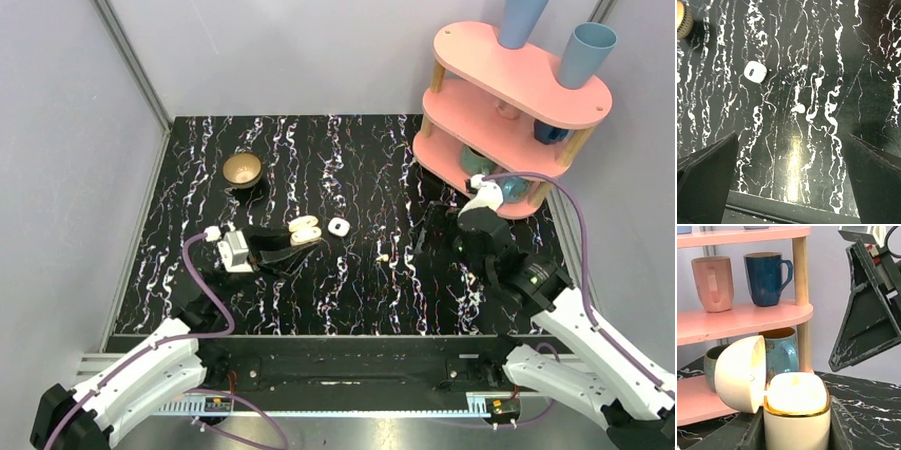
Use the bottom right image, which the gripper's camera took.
The camera sees the open charging case at x=797, y=409 at a depth of 9.9 centimeters.
The real-world distance between the spot at pixel x=806, y=362 and the open charging case at x=797, y=409 is approximately 69.0 centimeters.
The z-distance from the camera to the spot at pixel x=689, y=280 is 92.2 centimeters.
Of the spot at pixel x=806, y=362 and the spot at pixel x=764, y=435, the camera is farther from the spot at pixel x=806, y=362.
From the lens, the spot at pixel x=898, y=318 is about 30.0 centimeters away.
In camera coordinates, the spot at pixel x=762, y=333 has a depth of 72.3 centimeters.
The spot at pixel x=835, y=362 has a depth from the camera of 32.9 centimeters.
From the lens, the spot at pixel x=725, y=368 is about 10.4 centimeters away.
